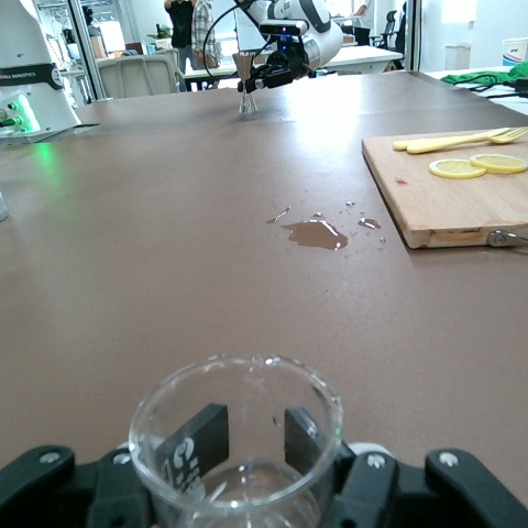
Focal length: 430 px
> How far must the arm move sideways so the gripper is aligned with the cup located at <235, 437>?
left by 0.009 metres
